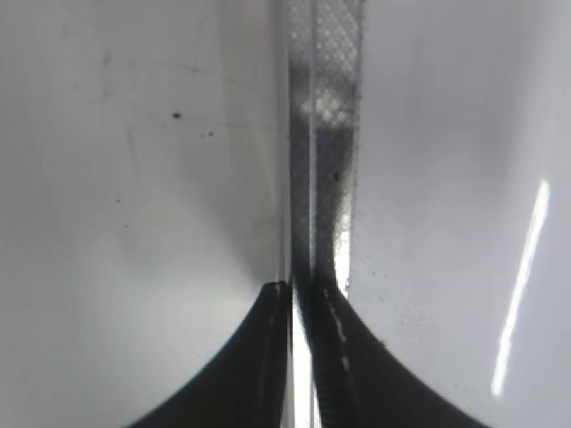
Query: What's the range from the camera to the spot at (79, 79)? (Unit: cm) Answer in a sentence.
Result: Seen from the camera, the spot at (79, 79) lies at a depth of 9.8 cm.
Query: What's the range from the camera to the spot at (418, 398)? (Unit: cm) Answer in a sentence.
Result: Seen from the camera, the spot at (418, 398) lies at a depth of 6.8 cm.
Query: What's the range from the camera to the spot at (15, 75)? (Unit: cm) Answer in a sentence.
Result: Seen from the camera, the spot at (15, 75) lies at a depth of 9.8 cm.
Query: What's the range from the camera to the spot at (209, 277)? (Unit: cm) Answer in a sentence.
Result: Seen from the camera, the spot at (209, 277) lies at a depth of 12.2 cm.
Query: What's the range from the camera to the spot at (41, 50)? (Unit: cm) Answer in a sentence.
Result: Seen from the camera, the spot at (41, 50) lies at a depth of 9.5 cm.
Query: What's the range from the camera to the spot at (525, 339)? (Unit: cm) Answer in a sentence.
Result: Seen from the camera, the spot at (525, 339) lies at a depth of 14.3 cm.
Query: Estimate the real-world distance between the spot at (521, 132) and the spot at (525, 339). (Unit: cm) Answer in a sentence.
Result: In the real scene, the spot at (521, 132) and the spot at (525, 339) are separated by 7.1 cm, point to point.
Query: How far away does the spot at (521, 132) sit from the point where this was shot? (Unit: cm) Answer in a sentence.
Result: Relative to the camera, the spot at (521, 132) sits at a depth of 11.5 cm.
